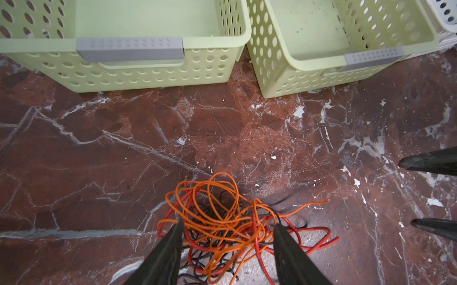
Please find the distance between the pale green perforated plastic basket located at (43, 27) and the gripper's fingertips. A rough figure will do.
0.26 m
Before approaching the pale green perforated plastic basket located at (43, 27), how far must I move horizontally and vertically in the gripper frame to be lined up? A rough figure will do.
0.19 m to the left; 0.11 m up
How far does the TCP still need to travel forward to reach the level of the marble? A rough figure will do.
0.10 m
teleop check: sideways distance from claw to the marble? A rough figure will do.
0.15 m to the left
